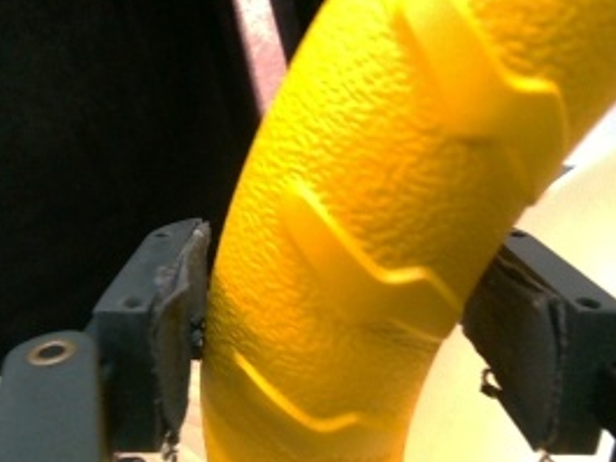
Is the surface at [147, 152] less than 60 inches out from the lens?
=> Yes
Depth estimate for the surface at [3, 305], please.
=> Around 37.3 inches
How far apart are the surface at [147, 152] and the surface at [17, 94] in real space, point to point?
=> Around 11.5 inches
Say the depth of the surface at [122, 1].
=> Around 39.8 inches
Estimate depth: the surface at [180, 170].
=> Around 47.4 inches
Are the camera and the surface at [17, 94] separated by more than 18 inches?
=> Yes
